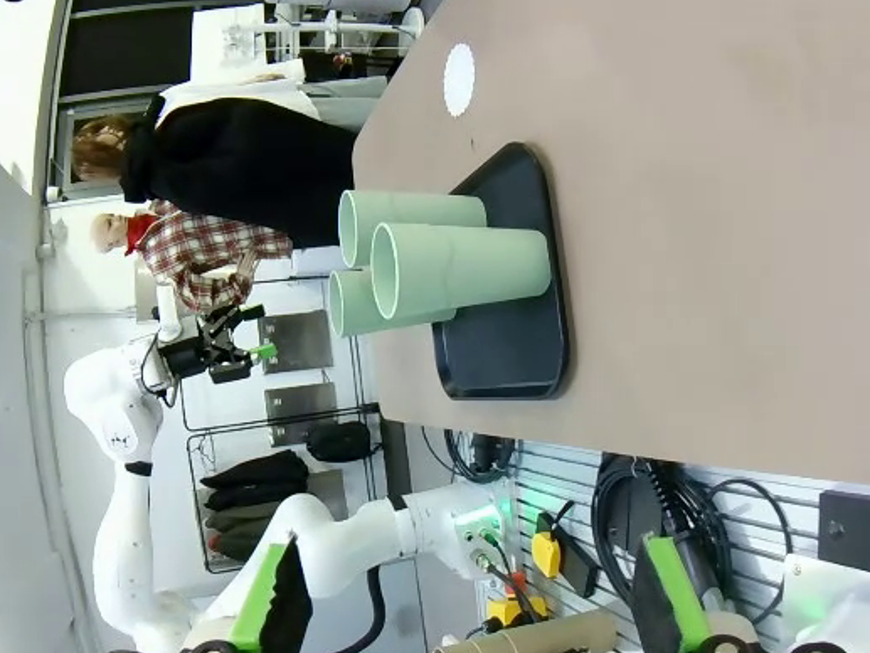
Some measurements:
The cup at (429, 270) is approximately 7.2 centimeters in width.
